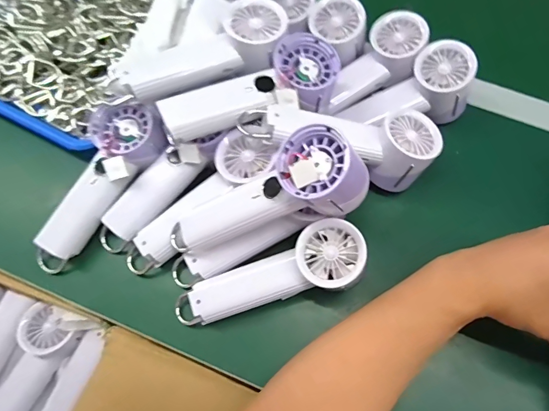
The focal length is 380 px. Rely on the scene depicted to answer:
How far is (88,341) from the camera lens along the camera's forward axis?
17.74 inches

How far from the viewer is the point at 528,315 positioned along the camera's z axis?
0.263 metres

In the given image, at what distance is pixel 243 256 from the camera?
39.2 cm

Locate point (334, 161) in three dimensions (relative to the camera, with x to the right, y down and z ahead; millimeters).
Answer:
(50, -34, 310)

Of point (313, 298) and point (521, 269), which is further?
point (313, 298)

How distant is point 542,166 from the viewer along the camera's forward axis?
0.410 metres

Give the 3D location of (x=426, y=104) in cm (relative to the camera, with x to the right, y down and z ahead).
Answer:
(17.1, -11.0, 42.1)

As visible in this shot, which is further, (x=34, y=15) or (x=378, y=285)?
(x=34, y=15)

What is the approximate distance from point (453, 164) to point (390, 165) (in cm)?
10.2

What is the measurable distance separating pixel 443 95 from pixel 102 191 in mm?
369

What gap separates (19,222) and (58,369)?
17.7 centimetres

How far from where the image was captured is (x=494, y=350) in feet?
1.095

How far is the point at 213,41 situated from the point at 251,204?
0.633 ft

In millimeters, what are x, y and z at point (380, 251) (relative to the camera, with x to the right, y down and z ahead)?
(117, 51, 401)

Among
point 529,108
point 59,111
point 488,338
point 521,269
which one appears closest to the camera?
point 521,269

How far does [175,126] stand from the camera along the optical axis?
37.4 centimetres

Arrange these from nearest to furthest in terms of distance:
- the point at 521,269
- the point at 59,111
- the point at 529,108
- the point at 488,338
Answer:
1. the point at 521,269
2. the point at 488,338
3. the point at 529,108
4. the point at 59,111

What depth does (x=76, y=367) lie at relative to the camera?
0.448m

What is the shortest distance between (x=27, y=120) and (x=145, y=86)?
172mm

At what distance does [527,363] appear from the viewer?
1.049ft

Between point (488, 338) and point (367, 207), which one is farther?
point (367, 207)

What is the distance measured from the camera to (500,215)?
1.288 ft

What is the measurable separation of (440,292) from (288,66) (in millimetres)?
260
